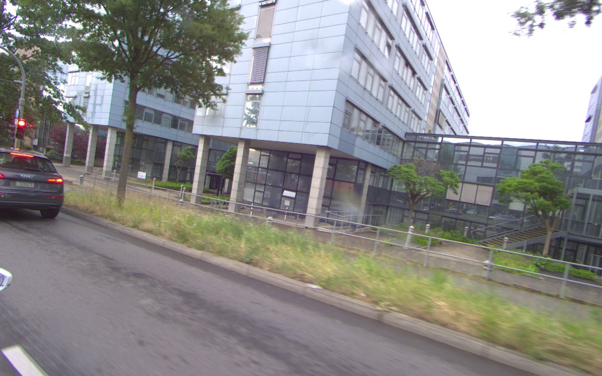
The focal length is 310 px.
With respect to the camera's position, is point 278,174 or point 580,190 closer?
point 580,190

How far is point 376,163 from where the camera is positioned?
2687 cm

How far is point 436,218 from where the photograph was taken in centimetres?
3016

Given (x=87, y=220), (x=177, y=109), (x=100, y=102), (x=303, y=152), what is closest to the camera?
(x=87, y=220)

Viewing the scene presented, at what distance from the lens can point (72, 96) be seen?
138ft

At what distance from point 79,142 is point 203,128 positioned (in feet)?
137

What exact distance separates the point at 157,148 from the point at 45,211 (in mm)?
43328

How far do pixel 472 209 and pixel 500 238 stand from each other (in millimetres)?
4907

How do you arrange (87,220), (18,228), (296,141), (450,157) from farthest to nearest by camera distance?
1. (450,157)
2. (296,141)
3. (87,220)
4. (18,228)

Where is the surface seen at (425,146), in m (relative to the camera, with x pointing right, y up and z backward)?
(12.38, 4.83, -31.19)

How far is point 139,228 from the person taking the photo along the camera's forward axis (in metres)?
7.55

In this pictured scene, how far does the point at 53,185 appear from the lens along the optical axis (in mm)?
7513

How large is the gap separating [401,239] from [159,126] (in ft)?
115

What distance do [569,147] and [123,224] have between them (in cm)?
3133

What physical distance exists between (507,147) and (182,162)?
1588 inches

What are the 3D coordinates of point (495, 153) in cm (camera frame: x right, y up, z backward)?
(1724, 369, -2760)

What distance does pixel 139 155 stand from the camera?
44.2m

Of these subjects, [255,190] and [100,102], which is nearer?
[255,190]

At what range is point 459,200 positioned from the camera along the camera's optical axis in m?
29.0

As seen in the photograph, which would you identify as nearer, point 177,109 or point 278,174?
point 278,174

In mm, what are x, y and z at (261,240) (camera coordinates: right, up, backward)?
(-833, -882, -6390)

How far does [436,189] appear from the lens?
69.3 feet

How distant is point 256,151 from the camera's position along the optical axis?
31.6 meters
